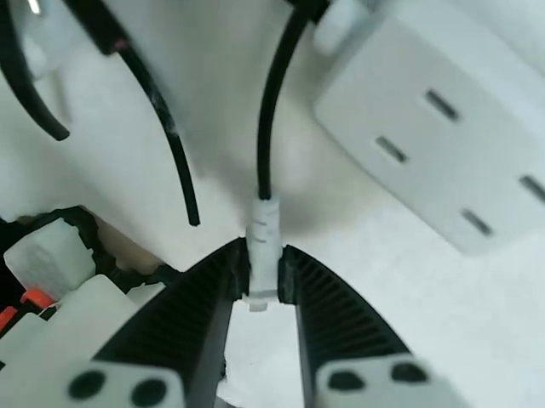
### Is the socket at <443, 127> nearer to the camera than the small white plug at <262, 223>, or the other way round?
socket

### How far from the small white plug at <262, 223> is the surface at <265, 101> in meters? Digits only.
0.040

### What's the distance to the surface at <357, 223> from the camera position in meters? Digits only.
0.119

